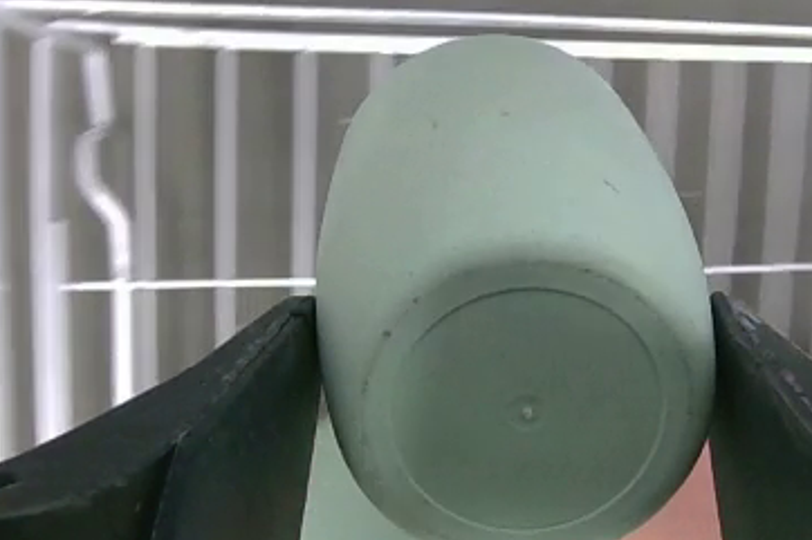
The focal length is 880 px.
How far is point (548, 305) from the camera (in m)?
0.113
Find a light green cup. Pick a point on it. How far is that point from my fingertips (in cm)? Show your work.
Where the fingertips would meet: pixel (512, 320), depth ≈ 14.9 cm
Light green cup: pixel (512, 312), depth ≈ 11.3 cm
Ahead = object depth - fingertip depth = 11.3 - 14.9 = -3.6 cm
Right of the fingertips ≈ 0.0 cm
Down from the fingertips ≈ -0.6 cm
Total distance = √(ahead² + right² + down²) = √((-3.6)² + 0.0² + (-0.6)²) = 3.6 cm
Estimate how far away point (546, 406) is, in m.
0.118
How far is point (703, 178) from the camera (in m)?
0.385
